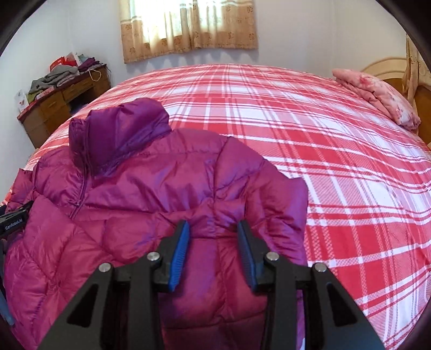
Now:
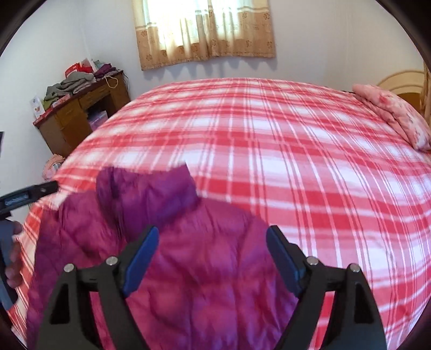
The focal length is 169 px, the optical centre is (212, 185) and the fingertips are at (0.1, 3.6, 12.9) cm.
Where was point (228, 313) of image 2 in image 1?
[205, 245]
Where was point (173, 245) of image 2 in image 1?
[140, 168]
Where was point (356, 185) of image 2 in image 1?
[339, 131]
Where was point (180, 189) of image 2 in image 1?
[151, 113]
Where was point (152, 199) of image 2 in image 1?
[122, 118]
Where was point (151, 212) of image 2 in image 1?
[119, 132]
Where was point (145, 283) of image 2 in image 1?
[102, 214]
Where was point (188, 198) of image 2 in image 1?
[160, 126]
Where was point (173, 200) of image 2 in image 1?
[144, 125]
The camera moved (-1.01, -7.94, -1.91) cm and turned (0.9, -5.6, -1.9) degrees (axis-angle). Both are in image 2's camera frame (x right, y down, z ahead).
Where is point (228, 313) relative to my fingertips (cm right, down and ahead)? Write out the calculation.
Match in image 1: (205, 245)
Lens distortion: too large to triangulate
Estimated depth: about 11.0 cm
Right of the camera: about 1.3 cm
Down from the camera: about 10.7 cm
From the fingertips = (right, down, depth) - fingertips = (1.3, 10.7, 11.0) - (0.1, 3.6, 12.9) = (1.2, 7.1, -1.9) cm
Would the fingertips close on that exact spot? no
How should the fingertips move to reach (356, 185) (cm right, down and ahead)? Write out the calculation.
Match in image 1: (339, 131)
Lens distortion: too large to triangulate
Estimated depth: about 21.4 cm
Right of the camera: about 25.1 cm
Down from the camera: about 0.0 cm
From the fingertips = (right, down, depth) - fingertips = (25.1, 0.0, 21.4) - (0.1, 3.6, 12.9) = (25.0, -3.6, 8.5) cm
Would the fingertips close on that exact spot? no
